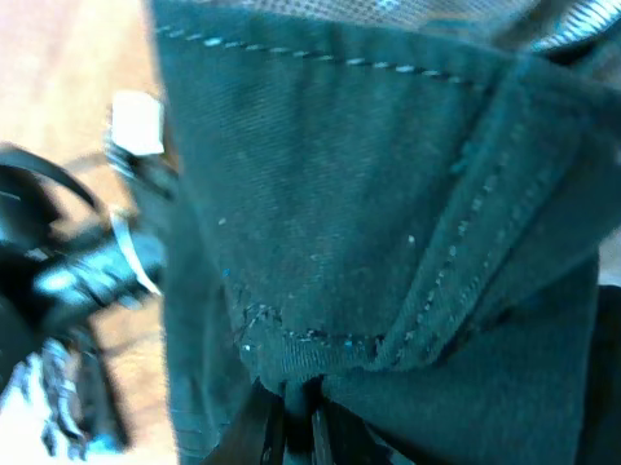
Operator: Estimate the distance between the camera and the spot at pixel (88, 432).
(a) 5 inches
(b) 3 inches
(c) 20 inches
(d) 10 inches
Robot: (c) 20 inches
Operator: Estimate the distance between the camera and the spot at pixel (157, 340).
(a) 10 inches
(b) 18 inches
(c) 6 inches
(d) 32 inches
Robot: (b) 18 inches
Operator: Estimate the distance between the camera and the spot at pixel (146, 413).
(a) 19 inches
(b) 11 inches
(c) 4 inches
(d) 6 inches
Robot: (a) 19 inches
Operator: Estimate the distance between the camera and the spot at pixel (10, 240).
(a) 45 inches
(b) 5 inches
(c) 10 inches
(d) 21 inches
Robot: (c) 10 inches
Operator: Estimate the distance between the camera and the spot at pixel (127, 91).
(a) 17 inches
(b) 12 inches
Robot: (a) 17 inches
